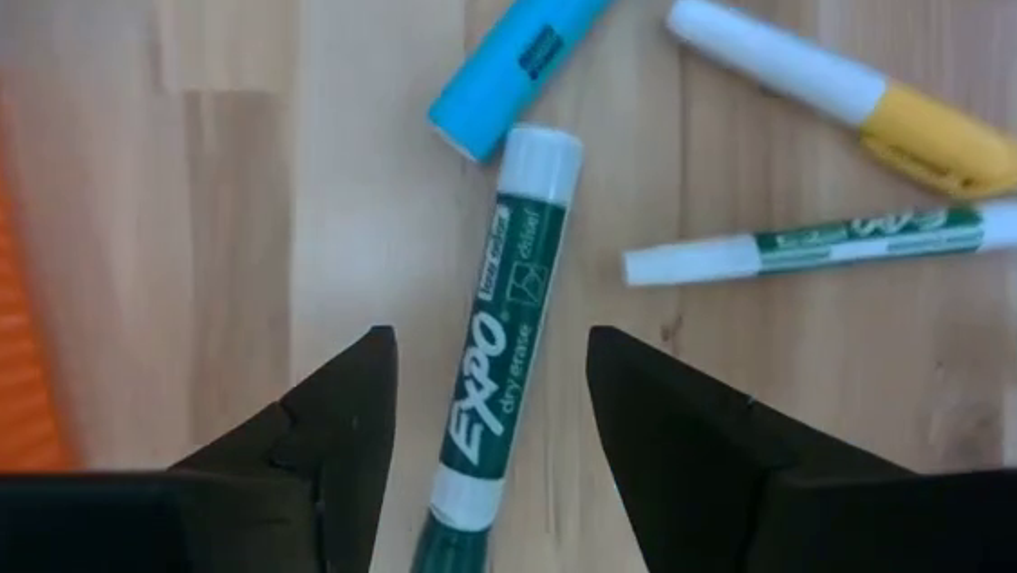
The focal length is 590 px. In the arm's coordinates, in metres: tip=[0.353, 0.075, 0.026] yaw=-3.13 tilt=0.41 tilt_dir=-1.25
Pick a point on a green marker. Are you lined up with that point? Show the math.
Green marker: at (485, 375)
Spot straight below the gripper: (503, 344)
Offset right in the image: about -0.004 m
Offset up in the image: about -0.006 m
Image right, in the arm's axes = (cos(yaw), sin(yaw)) = (cos(-3.13), sin(-3.13)) = (-1.000, -0.012)
Image up, in the arm's axes = (-sin(yaw), cos(yaw)) = (0.012, -1.000)
Move = offset right * image right + offset up * image up = -0.004 * (-1.000, -0.012) + (-0.006) * (0.012, -1.000) = (0.004, 0.006) m
Goal = tip + move = (0.353, 0.075) + (0.004, 0.006) = (0.357, 0.081) m
Distance to move = sqrt(0.004^2 + 0.006^2) = 0.007 m
Lined up (within 0.02 m)? 0.007 < 0.02, so yes
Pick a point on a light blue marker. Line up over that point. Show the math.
Light blue marker: at (541, 33)
Spot straight below the gripper: (503, 344)
Offset right in the image: about 0.009 m
Offset up in the image: about 0.071 m
Image right, in the arm's axes = (cos(yaw), sin(yaw)) = (cos(-3.13), sin(-3.13)) = (-1.000, -0.012)
Image up, in the arm's axes = (-sin(yaw), cos(yaw)) = (0.012, -1.000)
Move = offset right * image right + offset up * image up = 0.009 * (-1.000, -0.012) + 0.071 * (0.012, -1.000) = (-0.008, -0.071) m
Goal = tip + move = (0.353, 0.075) + (-0.008, -0.071) = (0.345, 0.004) m
Distance to move = sqrt((-0.008)^2 + (-0.071)^2) = 0.071 m
Lined up already (within 0.02 m)? 0.071 >= 0.02, so no
